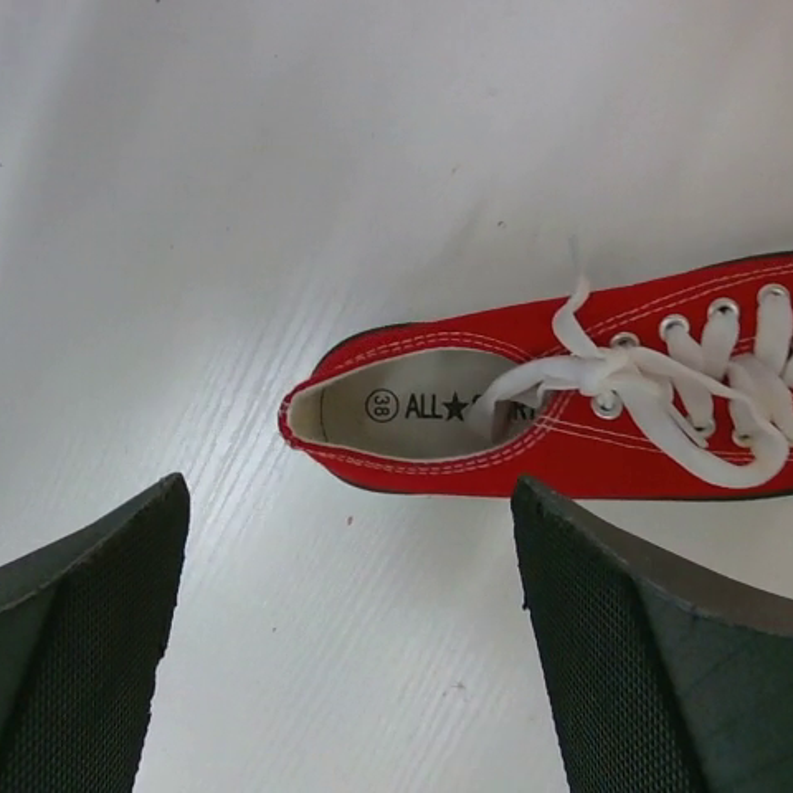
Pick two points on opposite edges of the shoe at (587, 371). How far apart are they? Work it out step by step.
Actual span ≈ 7.0 cm
Opposite edges: (577, 289), (604, 498)
Span in the image = √((604 − 577)² + (498 − 289)²) = 211 px
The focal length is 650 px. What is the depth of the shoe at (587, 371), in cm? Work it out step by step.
Distance from the camera = focal length × actual span ÷ span in the image = 650 × 7.0 ÷ 211 = 21.6 cm
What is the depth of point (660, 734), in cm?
7.6
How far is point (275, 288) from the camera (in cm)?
27.1
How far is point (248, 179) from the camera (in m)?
0.27
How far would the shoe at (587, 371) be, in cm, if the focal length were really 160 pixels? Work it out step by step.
Distance from the camera = focal length × actual span ÷ span in the image = 160 × 7.0 ÷ 211 = 5.3 cm
